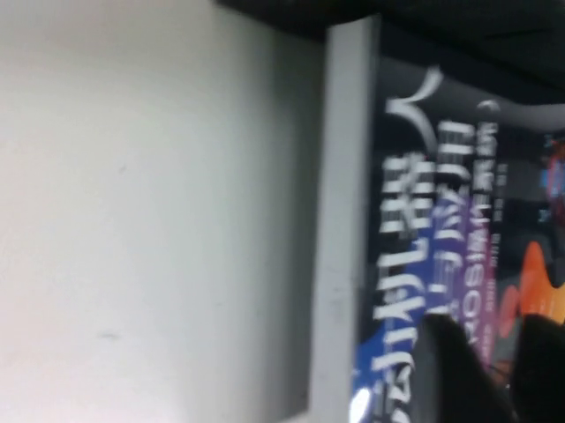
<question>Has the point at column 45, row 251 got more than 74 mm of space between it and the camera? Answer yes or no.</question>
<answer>yes</answer>
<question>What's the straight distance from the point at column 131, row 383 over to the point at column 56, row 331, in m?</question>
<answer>0.034 m</answer>
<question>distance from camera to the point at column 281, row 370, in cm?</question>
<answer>23.1 cm</answer>
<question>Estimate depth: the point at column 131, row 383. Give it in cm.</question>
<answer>18.1 cm</answer>
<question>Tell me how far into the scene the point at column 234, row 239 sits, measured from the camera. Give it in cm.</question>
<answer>20.6 cm</answer>
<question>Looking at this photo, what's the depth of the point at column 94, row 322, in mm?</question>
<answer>169 mm</answer>
